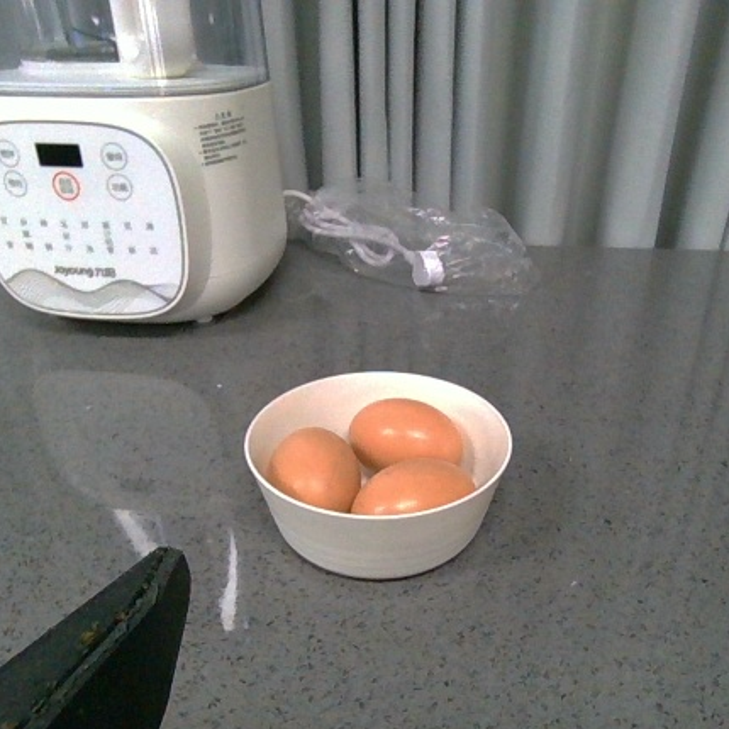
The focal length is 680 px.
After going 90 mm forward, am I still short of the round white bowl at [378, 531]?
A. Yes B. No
A. Yes
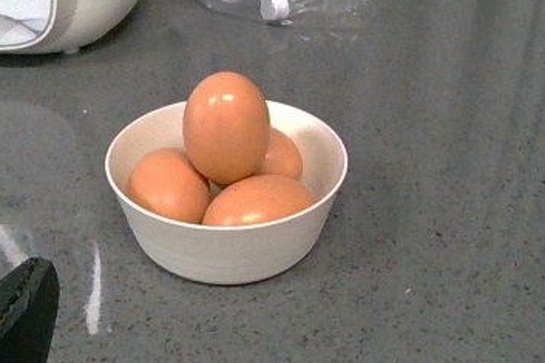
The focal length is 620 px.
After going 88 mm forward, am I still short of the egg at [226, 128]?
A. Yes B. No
A. Yes
